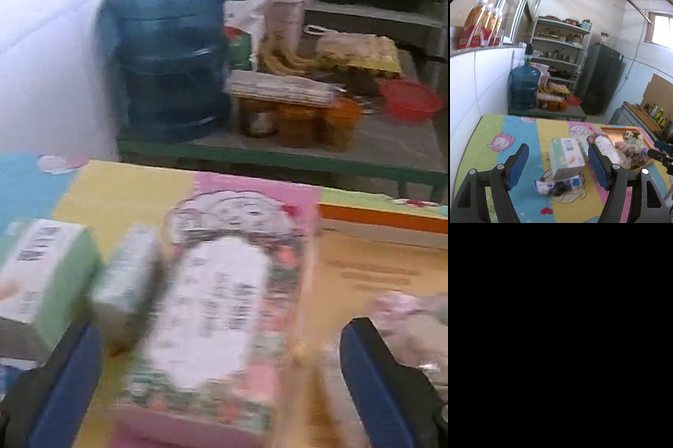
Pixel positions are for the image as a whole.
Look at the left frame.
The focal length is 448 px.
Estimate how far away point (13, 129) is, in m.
0.69
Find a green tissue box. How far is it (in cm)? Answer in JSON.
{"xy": [30, 284], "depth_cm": 26.2}
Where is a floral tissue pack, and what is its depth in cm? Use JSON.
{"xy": [216, 338], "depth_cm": 23.9}
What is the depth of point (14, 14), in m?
0.63
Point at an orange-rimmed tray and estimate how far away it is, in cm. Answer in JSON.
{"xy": [388, 265], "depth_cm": 34.9}
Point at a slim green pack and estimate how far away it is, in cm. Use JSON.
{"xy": [128, 280], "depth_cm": 28.4}
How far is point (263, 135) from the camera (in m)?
1.05
